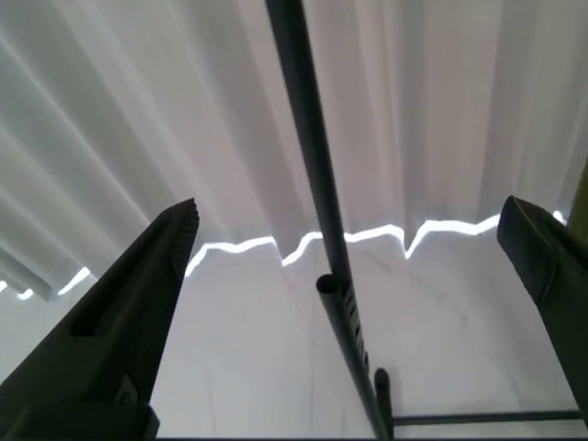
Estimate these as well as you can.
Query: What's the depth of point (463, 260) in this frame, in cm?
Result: Around 117.1 centimetres
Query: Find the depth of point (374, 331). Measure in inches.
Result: Around 42.9 inches
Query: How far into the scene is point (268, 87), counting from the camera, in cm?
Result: Around 98.5 centimetres
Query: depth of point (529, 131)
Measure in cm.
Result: Around 99.8 centimetres
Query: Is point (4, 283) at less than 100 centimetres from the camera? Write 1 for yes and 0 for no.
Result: 0
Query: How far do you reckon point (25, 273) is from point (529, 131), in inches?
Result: Around 65.2 inches
